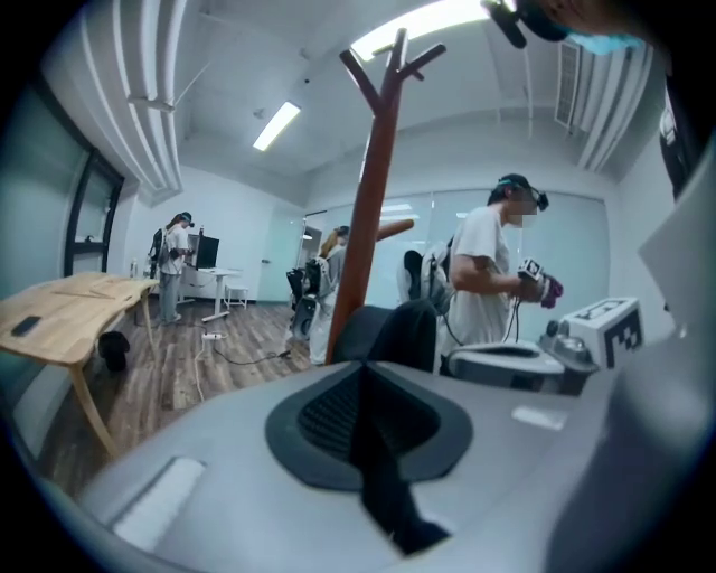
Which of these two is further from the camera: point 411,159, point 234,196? Point 234,196 is the farther one.
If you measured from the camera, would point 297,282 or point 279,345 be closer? point 279,345
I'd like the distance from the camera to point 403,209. The camera is 2.54 metres from point 403,209.
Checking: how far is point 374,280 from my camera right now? Looks like 2.73 metres.
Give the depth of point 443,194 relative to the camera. I'd estimate 2.16 metres.
